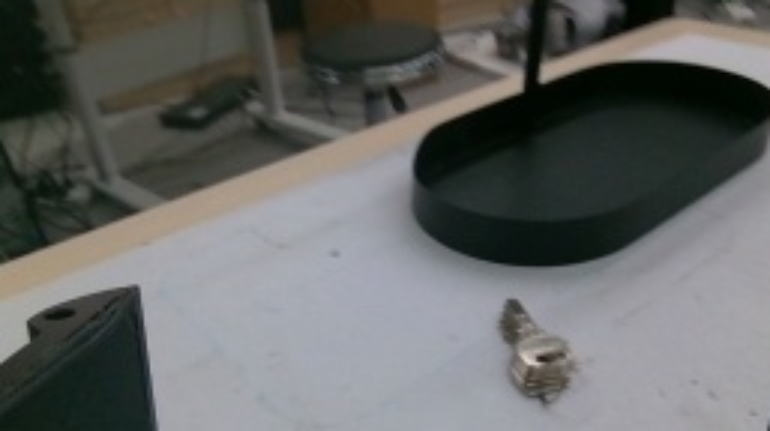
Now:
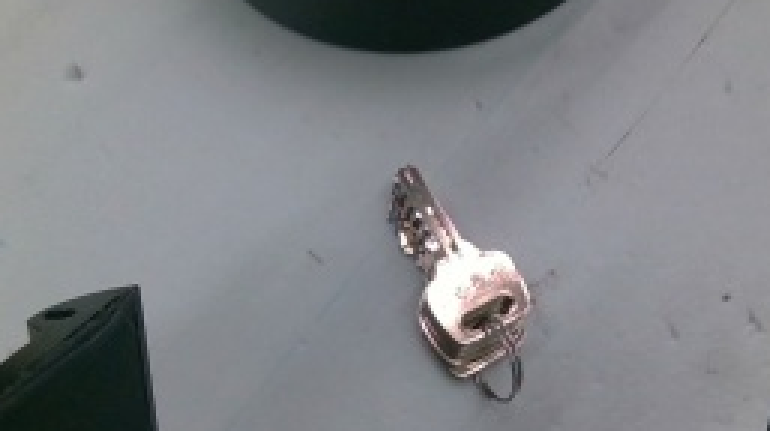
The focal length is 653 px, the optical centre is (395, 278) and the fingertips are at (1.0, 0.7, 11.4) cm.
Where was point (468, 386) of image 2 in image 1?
[534, 400]
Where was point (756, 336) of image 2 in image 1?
[712, 401]
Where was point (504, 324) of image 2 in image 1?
[561, 364]
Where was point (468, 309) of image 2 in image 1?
[540, 352]
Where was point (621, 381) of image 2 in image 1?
[628, 411]
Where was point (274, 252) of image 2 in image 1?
[430, 333]
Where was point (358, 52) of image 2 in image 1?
[490, 263]
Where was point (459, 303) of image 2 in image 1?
[535, 348]
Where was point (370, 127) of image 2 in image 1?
[492, 291]
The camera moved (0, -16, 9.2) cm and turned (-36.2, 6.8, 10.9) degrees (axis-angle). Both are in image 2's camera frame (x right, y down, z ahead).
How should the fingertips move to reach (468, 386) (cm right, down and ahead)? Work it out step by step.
In image 1: (534, 400)
Lens distortion: small
Without the rotation = (534, 400) rotated by (36.2, -6.8, -10.9) degrees = (442, -56)
Disparity in y = -56 - 386 = -442 px
Pixels from centre = -56 - 278 = -334 px
Depth = (focal length × move down - pixels from centre × move ahead) / disparity = (653 × (-16) - (-334) × 9.2) / (-442) = (-10448 - (-3072.8)) / (-442) = -7375.2 / (-442) = 16.7 cm
Right of the camera = (x - centre x) × depth / focal length = (468 - 395) × 16.7 / 653 = 1.9 cm
Down from the camera = (y - centre y) × depth / focal length = (386 - 278) × 16.7 / 653 = 2.8 cm
From the fingertips = (right, down, depth) - fingertips = (1.9, 2.8, 16.7) - (1.0, 0.7, 11.4) = (0.9, 2.1, 5.3) cm
Between the fingers? no
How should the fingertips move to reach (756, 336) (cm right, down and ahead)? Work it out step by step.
In image 1: (712, 401)
Lens distortion: small
Without the rotation = (712, 401) rotated by (36.2, -6.8, -10.9) degrees = (626, -90)
Disparity in y = -90 - 336 = -426 px
Pixels from centre = -90 - 278 = -368 px
Depth = (focal length × move down - pixels from centre × move ahead) / disparity = (653 × (-16) - (-368) × 9.2) / (-426) = (-10448 - (-3385.6)) / (-426) = -7062.4 / (-426) = 16.6 cm
Right of the camera = (x - centre x) × depth / focal length = (756 - 395) × 16.6 / 653 = 9.2 cm
Down from the camera = (y - centre y) × depth / focal length = (336 - 278) × 16.6 / 653 = 1.5 cm
From the fingertips = (right, down, depth) - fingertips = (9.2, 1.5, 16.6) - (1.0, 0.7, 11.4) = (8.2, 0.8, 5.2) cm
Between the fingers? no
